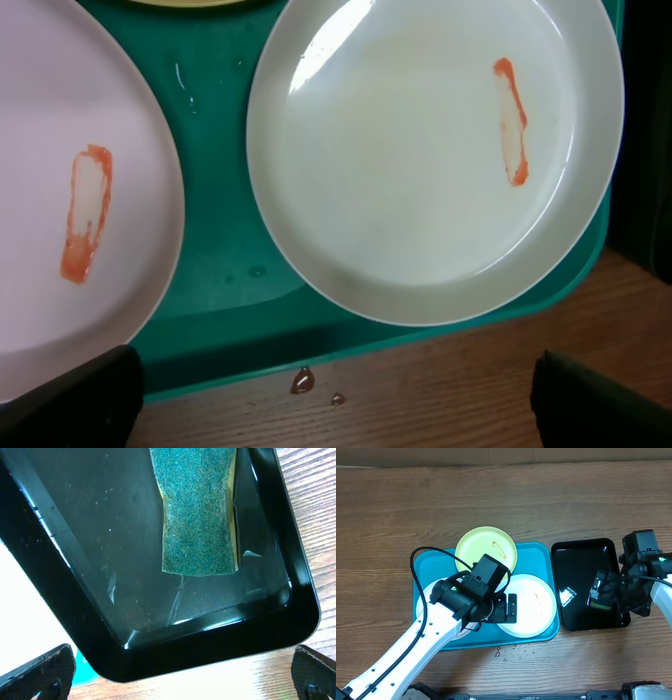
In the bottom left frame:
(1) Is the sponge at pixel column 198, row 518 further away from the camera than the spot at pixel column 42, row 480?
Solution: No.
(2) How far away from the viewer does the spot at pixel column 320, row 571 sit? Roughly is fine. Write numbers in words.
Solution: Seven inches.
(3) What's the 3D distance the sponge at pixel column 198, row 518 to the spot at pixel column 284, row 547? Roughly is fine. Write numbers in words.
Solution: Three inches.
